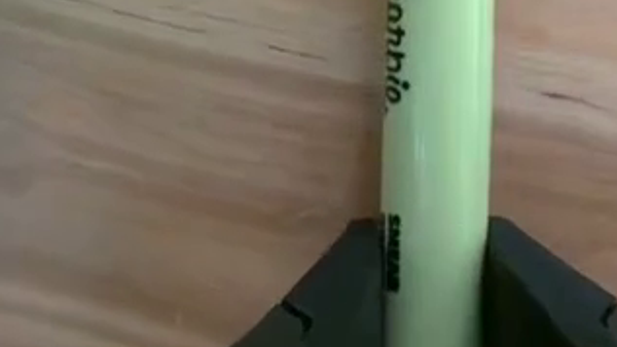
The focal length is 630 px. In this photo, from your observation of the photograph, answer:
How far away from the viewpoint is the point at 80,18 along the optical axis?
4.07 inches

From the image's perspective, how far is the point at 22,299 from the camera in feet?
0.36

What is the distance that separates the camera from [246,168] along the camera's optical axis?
0.10 metres

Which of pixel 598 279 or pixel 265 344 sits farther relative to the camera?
pixel 598 279

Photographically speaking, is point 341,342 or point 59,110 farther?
point 59,110

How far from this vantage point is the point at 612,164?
0.324ft

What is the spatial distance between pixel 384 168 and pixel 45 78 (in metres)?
0.06

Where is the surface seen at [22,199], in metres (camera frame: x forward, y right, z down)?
(0.107, -0.046, 0.004)

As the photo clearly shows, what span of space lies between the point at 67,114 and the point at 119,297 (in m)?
0.03

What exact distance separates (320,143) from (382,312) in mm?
29

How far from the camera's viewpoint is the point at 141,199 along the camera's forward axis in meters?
0.11

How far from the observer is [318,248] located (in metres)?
0.10

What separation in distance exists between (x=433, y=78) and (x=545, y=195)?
33mm

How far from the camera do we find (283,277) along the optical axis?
0.346ft

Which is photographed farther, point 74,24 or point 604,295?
point 74,24

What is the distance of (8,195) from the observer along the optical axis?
10.8cm

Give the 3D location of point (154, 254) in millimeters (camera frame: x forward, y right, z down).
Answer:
(107, -25, 13)

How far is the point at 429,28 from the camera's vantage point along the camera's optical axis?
0.266ft

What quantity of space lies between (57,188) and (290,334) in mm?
57

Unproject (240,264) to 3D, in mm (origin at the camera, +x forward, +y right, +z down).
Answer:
(106, -11, 15)

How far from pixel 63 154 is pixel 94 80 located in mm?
13
